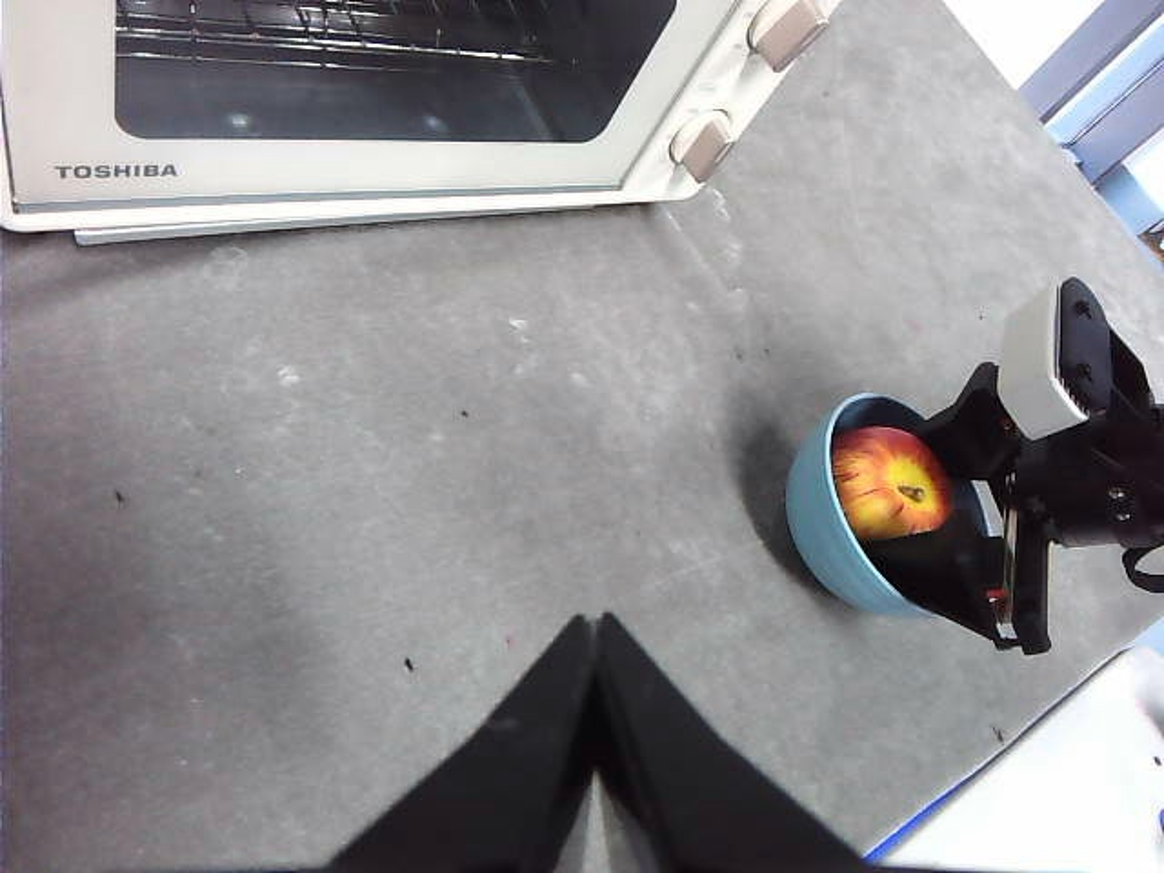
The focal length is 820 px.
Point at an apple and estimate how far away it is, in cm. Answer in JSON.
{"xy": [892, 484], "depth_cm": 40.5}
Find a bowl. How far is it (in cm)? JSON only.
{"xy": [813, 511], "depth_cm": 39.4}
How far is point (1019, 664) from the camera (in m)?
0.48
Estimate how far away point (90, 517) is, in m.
0.30
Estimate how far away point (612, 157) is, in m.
0.45
